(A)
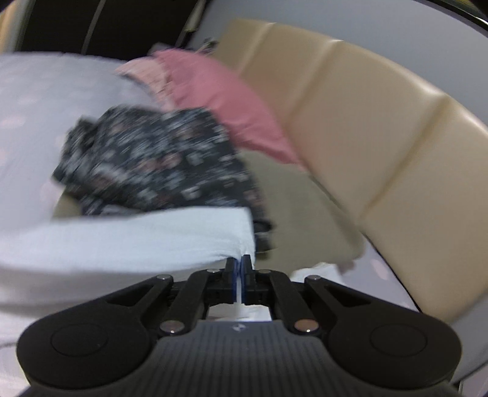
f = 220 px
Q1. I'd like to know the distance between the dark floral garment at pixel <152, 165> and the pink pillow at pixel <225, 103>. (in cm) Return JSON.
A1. {"value_cm": 40.0}

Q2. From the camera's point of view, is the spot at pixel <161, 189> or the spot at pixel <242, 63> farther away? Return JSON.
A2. {"value": "spot at pixel <242, 63>"}

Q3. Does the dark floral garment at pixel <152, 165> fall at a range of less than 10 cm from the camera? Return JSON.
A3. {"value": false}

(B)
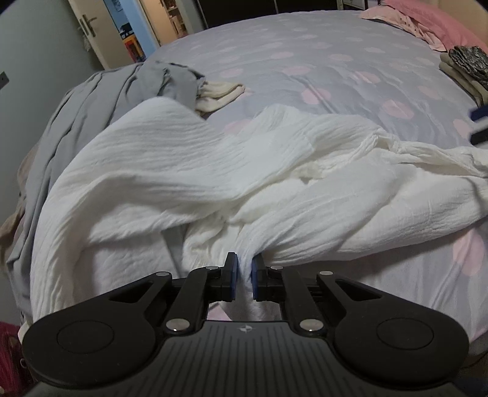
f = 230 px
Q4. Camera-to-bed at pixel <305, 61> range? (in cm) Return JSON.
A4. {"value_cm": 53.0}

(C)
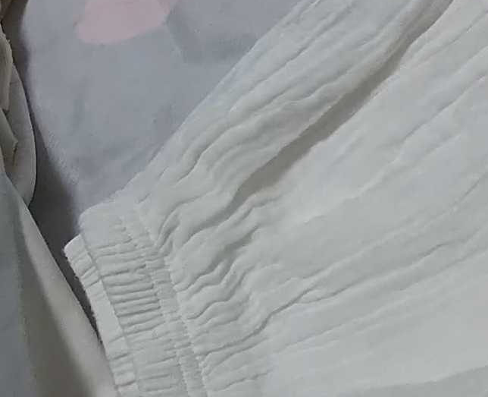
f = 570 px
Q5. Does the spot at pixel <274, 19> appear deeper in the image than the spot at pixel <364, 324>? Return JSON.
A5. {"value": true}

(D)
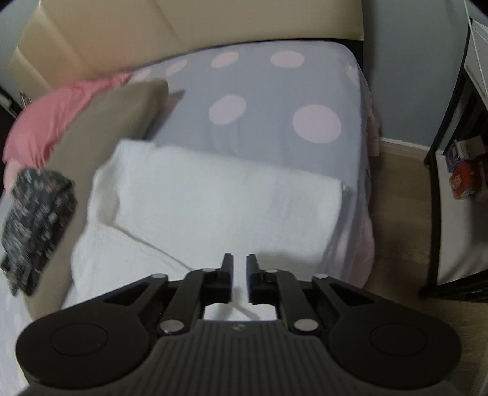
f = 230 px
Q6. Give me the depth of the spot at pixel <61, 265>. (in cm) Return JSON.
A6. {"value_cm": 28.2}

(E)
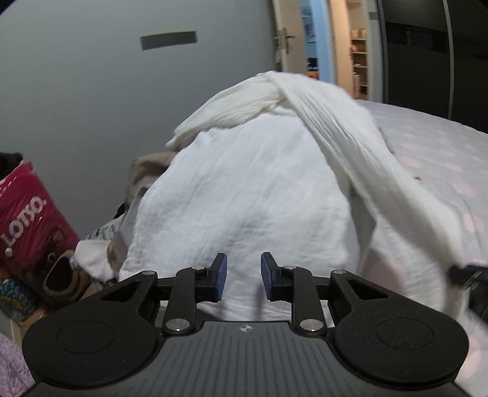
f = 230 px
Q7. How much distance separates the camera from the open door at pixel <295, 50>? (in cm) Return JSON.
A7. {"value_cm": 172.4}

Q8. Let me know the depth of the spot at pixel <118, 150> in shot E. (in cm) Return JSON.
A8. {"value_cm": 111.9}

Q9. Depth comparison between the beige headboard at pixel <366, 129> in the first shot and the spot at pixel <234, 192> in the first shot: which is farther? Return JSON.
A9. {"value": "beige headboard at pixel <366, 129> in the first shot"}

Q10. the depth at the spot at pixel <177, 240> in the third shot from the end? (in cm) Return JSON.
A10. {"value_cm": 18.0}

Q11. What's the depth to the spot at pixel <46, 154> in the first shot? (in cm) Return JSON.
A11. {"value_cm": 27.0}

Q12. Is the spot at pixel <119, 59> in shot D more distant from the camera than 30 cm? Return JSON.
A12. {"value": true}

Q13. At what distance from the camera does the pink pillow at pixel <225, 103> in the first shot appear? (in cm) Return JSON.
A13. {"value_cm": 57.8}

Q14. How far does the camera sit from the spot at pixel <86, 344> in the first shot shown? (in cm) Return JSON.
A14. {"value_cm": 3.9}

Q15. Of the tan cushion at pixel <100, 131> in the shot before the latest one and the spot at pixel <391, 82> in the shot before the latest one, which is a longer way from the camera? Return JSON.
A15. {"value": "spot at pixel <391, 82> in the shot before the latest one"}

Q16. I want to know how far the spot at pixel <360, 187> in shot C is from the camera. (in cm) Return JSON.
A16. {"value_cm": 17.5}

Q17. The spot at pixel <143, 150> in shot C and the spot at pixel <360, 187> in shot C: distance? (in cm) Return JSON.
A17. {"value_cm": 10.1}

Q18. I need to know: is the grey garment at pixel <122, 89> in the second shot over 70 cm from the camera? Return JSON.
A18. {"value": false}

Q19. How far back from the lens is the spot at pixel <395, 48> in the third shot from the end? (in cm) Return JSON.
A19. {"value_cm": 18.3}

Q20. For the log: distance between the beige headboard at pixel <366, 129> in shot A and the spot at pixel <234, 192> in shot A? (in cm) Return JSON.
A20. {"value_cm": 57.3}

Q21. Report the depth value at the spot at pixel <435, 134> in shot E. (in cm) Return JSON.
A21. {"value_cm": 69.2}

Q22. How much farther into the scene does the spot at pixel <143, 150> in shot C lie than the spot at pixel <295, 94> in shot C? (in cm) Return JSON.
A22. {"value_cm": 5.2}

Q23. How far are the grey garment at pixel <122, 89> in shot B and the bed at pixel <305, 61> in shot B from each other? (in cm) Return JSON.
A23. {"value_cm": 48.4}

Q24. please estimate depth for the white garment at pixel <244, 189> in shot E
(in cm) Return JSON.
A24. {"value_cm": 20.8}

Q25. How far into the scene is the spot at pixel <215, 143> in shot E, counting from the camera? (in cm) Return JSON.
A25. {"value_cm": 27.0}

